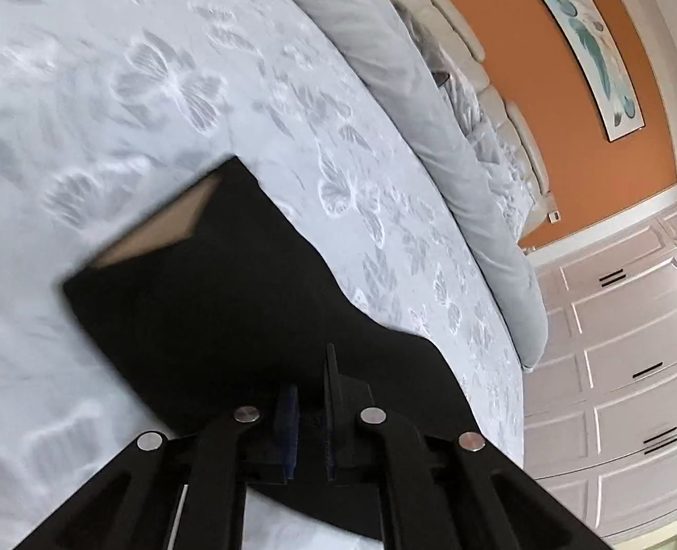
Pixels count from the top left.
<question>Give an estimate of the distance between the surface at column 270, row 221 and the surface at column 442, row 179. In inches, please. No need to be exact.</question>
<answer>28</answer>
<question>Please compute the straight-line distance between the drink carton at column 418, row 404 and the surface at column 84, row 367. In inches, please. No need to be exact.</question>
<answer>No drink carton in this image.</answer>
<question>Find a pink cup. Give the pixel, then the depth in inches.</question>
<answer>Not found.</answer>
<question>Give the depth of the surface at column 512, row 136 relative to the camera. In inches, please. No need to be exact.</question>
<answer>59</answer>
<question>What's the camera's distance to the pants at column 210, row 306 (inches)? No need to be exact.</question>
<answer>7</answer>
